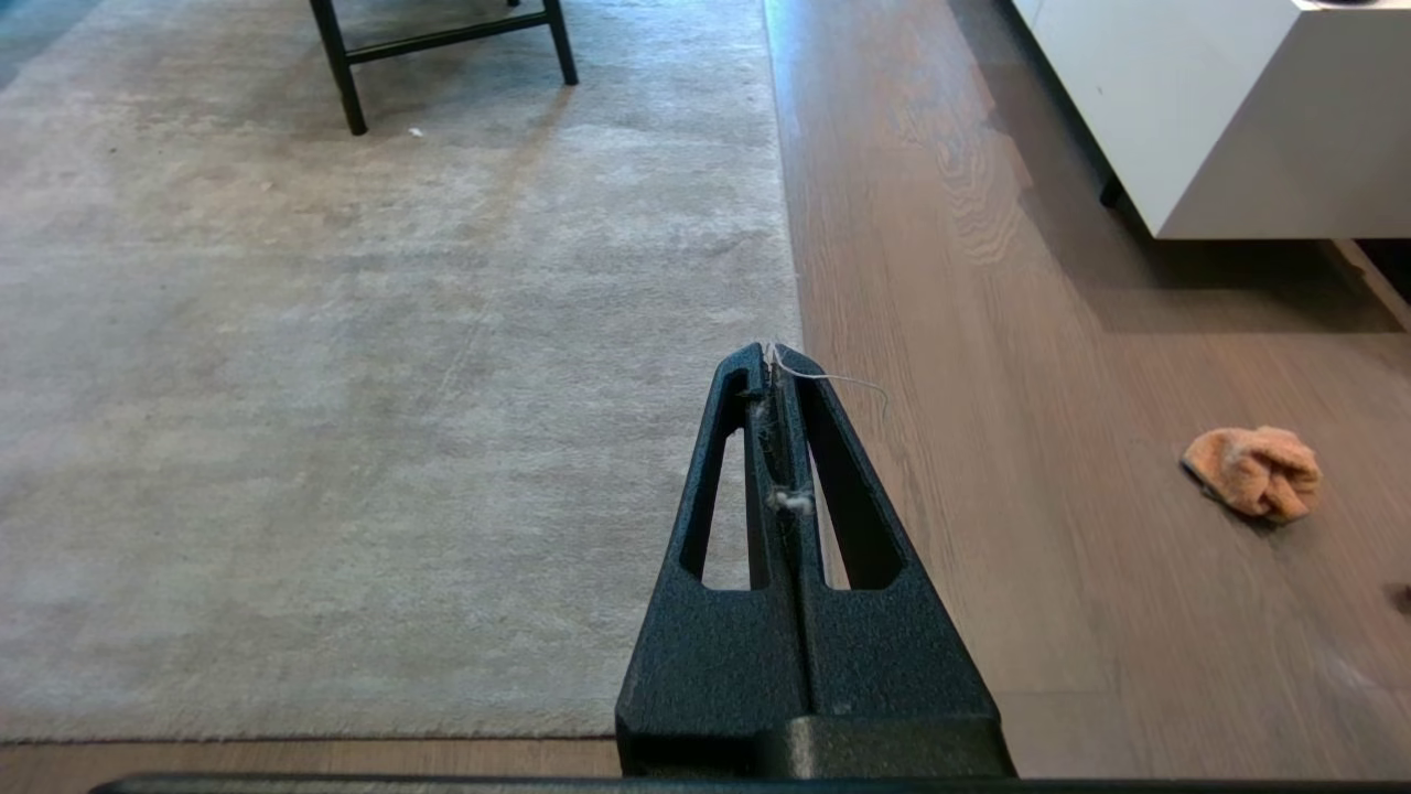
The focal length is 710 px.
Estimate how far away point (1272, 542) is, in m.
0.803
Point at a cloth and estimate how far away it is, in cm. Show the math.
Position in the image: (1255, 472)
Edges: (1240, 517), (1261, 425)
Apparent size = √((1261 − 1240)² + (517 − 425)²) = 94 px
Actual size ≈ 10.8 cm
Depth = focal length × actual size / apparent size = 710 × 10.8 / 94 = 81.6 cm
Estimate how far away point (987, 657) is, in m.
0.728
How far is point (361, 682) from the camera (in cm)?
71.3
